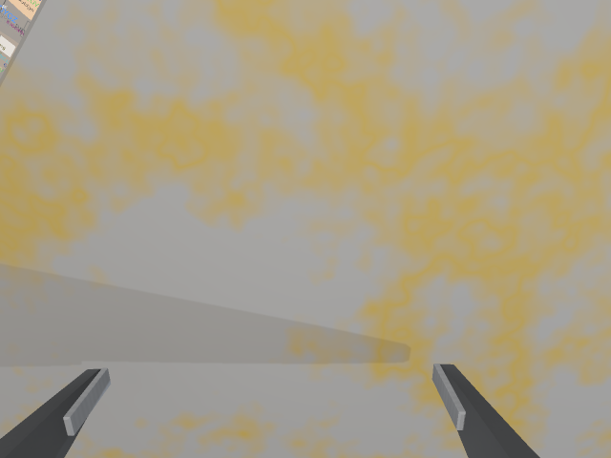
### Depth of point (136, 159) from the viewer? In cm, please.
About 9.0 centimeters

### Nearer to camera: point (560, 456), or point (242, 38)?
Point (242, 38)

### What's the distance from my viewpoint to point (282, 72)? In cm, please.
About 8.3 centimeters

